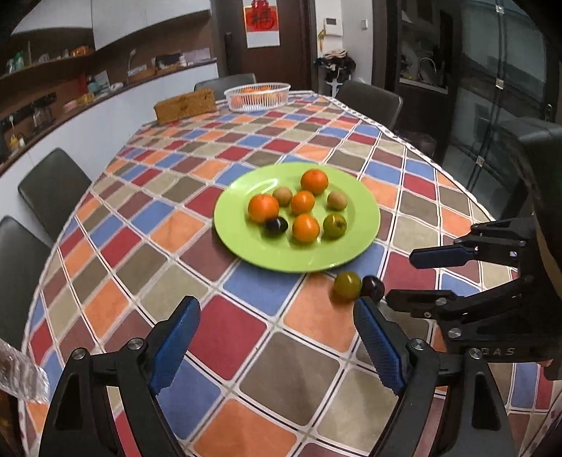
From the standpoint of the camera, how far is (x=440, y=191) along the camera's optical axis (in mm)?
342

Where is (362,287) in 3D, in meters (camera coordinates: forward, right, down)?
(0.202, 0.079, 0.056)

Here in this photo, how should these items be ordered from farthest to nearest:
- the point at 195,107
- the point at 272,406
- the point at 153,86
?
the point at 153,86, the point at 195,107, the point at 272,406

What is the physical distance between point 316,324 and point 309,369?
4.4 cm

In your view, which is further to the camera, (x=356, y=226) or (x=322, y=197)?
(x=322, y=197)

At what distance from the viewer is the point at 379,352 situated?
7.5 centimetres

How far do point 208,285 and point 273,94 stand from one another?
2.406 ft

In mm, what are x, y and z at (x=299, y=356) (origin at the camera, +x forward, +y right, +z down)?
(173, 17, 111)

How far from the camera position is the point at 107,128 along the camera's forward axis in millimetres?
1141

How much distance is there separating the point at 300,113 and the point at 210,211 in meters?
0.538

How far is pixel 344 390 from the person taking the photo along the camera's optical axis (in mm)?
147

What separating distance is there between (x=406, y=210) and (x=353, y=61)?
2062mm

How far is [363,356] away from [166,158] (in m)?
0.572

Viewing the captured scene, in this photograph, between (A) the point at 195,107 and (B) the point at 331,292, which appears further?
(A) the point at 195,107

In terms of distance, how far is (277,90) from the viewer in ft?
2.216

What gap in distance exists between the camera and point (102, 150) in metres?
1.097

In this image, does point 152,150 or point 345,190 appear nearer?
point 345,190

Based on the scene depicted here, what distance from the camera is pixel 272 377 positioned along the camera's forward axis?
16.0 centimetres

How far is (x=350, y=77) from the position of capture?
67.42 inches

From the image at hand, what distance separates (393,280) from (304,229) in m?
0.117

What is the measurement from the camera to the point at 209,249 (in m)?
0.268

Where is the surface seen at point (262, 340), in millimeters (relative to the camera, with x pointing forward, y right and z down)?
(186, -17, 101)

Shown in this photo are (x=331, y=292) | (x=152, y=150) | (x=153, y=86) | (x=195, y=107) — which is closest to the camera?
(x=331, y=292)
